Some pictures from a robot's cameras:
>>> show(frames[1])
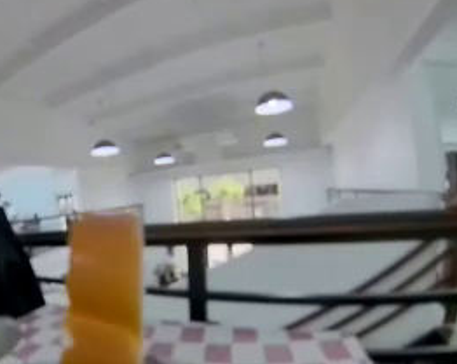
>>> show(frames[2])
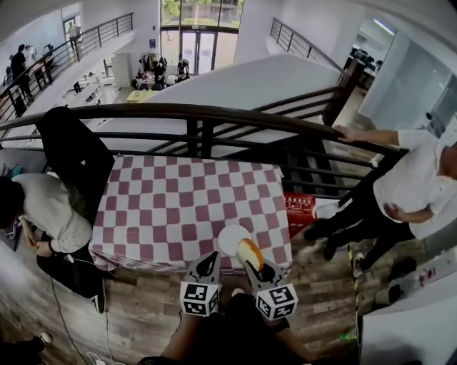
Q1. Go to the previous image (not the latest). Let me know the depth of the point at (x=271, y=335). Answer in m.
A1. 0.622 m.

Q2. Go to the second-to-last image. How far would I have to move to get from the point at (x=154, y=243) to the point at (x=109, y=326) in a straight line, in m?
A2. 0.764 m.

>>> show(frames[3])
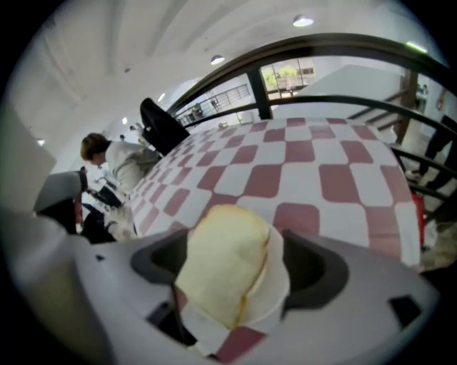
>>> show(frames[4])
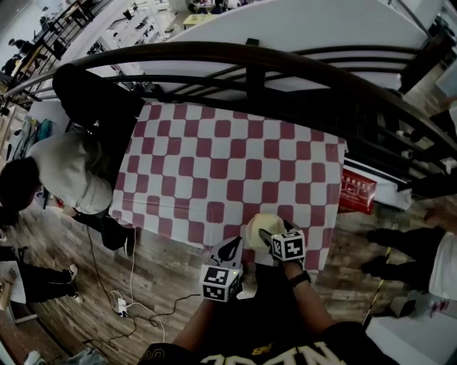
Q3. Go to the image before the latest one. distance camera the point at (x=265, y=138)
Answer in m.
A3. 0.295 m.

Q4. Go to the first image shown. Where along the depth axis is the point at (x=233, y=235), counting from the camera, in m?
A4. 0.746 m.

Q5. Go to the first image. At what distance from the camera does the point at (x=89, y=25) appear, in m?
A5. 2.980 m.

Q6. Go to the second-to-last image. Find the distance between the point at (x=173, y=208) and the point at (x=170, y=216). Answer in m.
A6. 0.024 m.

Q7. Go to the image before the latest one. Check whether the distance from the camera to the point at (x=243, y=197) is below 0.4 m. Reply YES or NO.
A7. YES.

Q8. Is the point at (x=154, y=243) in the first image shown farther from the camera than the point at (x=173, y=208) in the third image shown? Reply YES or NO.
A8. YES.

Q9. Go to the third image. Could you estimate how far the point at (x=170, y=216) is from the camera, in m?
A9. 0.234 m.

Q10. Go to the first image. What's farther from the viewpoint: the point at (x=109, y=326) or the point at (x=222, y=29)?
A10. The point at (x=222, y=29).

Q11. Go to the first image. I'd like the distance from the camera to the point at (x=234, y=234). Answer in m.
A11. 0.745 m.

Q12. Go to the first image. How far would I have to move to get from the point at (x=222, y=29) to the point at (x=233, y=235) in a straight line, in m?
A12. 4.097 m.

